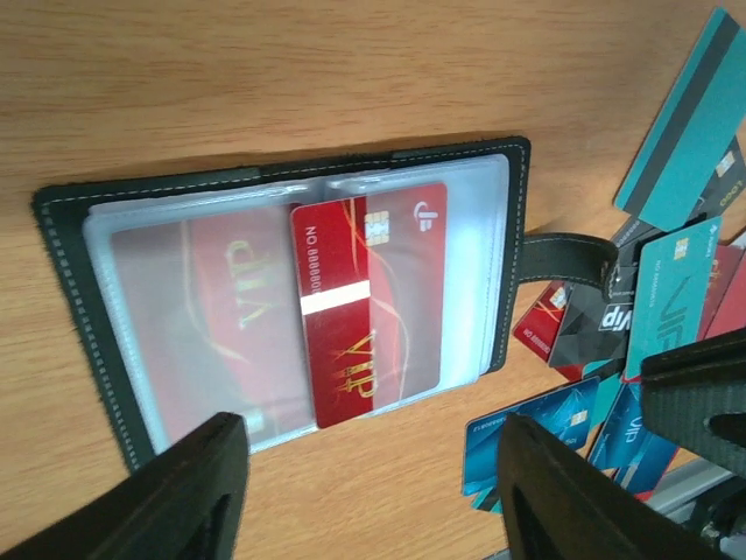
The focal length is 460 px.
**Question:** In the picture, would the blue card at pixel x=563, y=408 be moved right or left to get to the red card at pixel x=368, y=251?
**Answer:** Left.

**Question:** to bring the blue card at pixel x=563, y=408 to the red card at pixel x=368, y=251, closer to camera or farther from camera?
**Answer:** Closer.

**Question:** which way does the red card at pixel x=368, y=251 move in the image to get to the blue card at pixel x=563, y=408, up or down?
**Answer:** Down.

